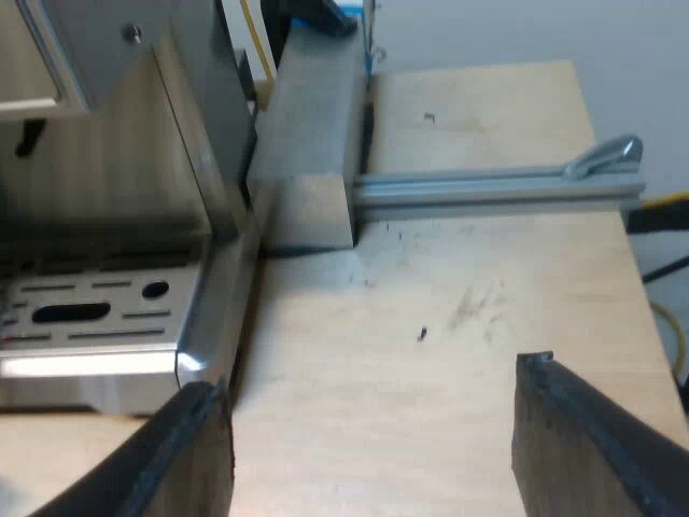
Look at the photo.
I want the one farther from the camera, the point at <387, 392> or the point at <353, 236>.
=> the point at <353, 236>
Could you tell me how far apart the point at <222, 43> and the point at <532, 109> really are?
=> 32.9 cm
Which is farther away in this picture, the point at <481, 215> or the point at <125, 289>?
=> the point at <481, 215>
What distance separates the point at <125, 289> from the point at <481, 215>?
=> 29.3 cm
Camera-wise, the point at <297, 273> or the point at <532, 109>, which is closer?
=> the point at <297, 273>
